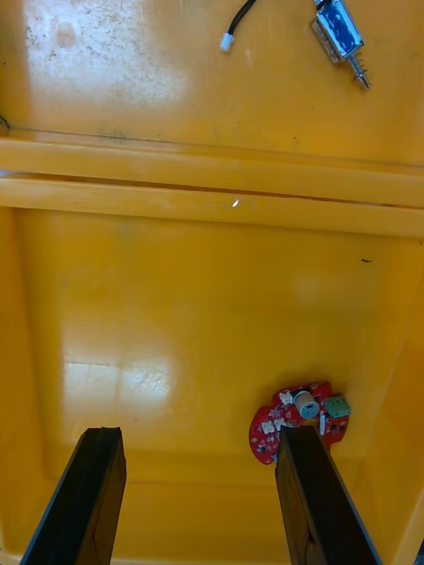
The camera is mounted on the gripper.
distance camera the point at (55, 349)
0.281 m
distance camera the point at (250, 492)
0.329 m
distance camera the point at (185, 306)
0.268 m
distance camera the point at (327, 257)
0.255 m
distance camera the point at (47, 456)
0.321 m
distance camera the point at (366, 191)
0.174 m
